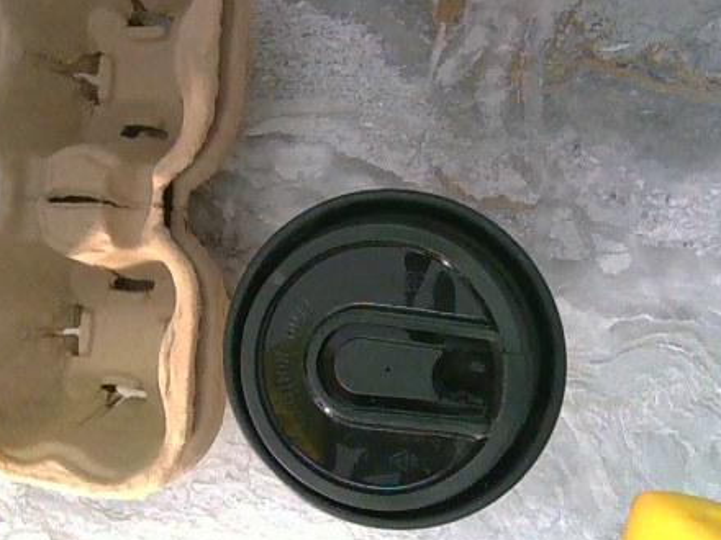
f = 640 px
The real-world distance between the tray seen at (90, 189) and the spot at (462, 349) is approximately 14.2 centimetres.
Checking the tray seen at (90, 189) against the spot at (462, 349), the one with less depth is the spot at (462, 349).
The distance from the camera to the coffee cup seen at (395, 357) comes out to 15.2 centimetres.
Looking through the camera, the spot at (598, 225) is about 24.6 centimetres away.
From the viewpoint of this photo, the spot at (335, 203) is 16.8 centimetres away.
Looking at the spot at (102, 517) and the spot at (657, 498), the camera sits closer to the spot at (657, 498).
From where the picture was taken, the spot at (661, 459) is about 24.3 centimetres away.
